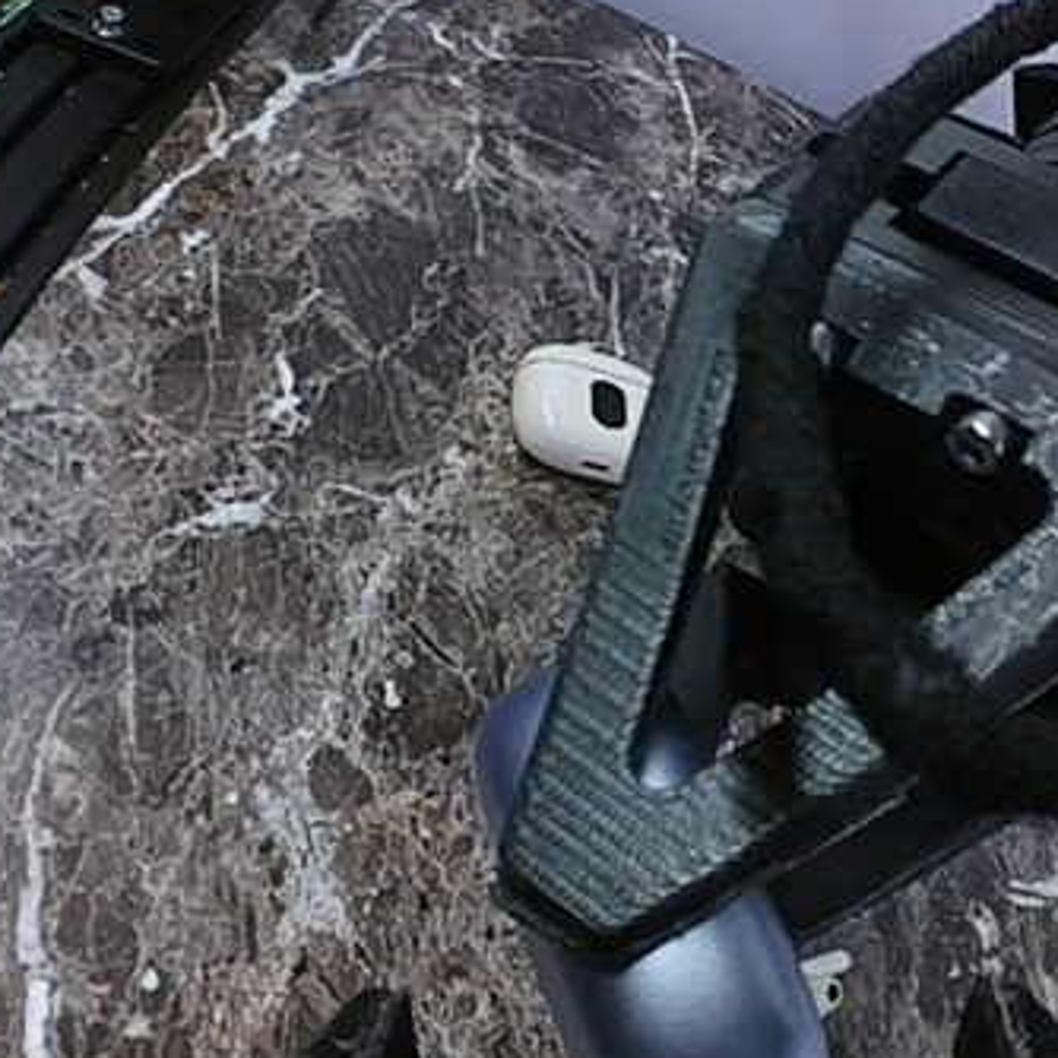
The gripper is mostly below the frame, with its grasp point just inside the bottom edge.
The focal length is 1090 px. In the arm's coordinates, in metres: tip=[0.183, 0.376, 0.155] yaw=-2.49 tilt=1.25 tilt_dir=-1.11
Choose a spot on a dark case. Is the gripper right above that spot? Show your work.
Dark case: at (666, 1031)
Spot straight below the gripper: (682, 1046)
Error right in the picture ≈ -0.001 m
Error up in the picture ≈ 0.002 m
Picture right, in the arm's axes = (cos(yaw), sin(yaw)) = (cos(-2.49), sin(-2.49)) = (-0.795, -0.606)
Picture up, in the arm's axes = (-sin(yaw), cos(yaw)) = (0.606, -0.795)
Move = error right × picture right + error up × picture up = -0.001 × (-0.795, -0.606) + 0.002 × (0.606, -0.795) = (0.002, -0.001) m
New position = tip + move = (0.183, 0.376) + (0.002, -0.001) = (0.185, 0.375) m
Length of the move = √(0.002² + (-0.001)²) = 0.002 m
Lined up (within 0.02 m)? 0.002 < 0.02, so yes
